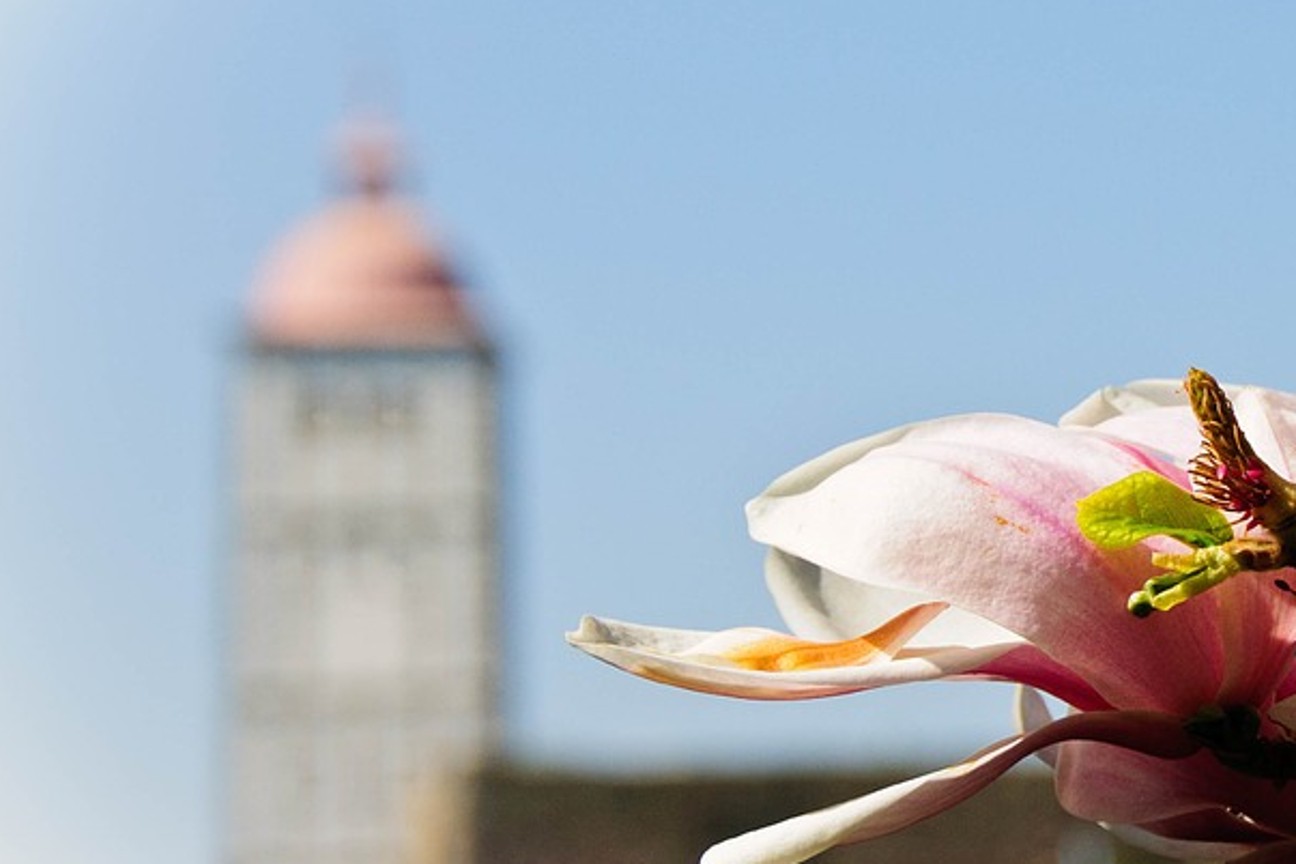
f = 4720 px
distance camera to the magnolia petal at [1028, 553]:
756 mm
camera depth of the magnolia flower at [1075, 641]:
765 mm
depth at point [845, 637]:
785 mm
viewer distance to point [1239, 712]:
778 mm
distance from the magnolia petal at [1028, 553] to the magnolia flower at [1075, 641]:
19 mm
true distance point [1239, 712] to point [830, 656]:
68 mm
point [1254, 514] depth (from camera):
743 mm
